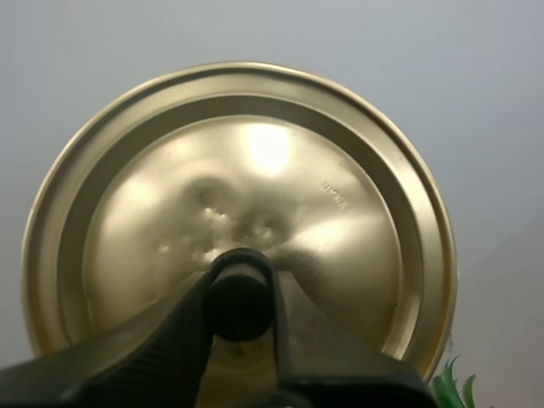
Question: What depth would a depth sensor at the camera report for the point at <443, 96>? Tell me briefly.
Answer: 35.8 cm.

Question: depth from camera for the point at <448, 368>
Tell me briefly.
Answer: Depth: 50.5 cm.

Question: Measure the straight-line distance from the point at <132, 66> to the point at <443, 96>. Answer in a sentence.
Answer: My estimate is 33.0 cm.

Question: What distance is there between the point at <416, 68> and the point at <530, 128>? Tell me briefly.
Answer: Estimated: 16.3 cm.

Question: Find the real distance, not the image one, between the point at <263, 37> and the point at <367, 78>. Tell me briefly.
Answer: Estimated: 11.6 cm.

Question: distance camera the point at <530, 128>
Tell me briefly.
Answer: Roughly 38.3 cm from the viewpoint.

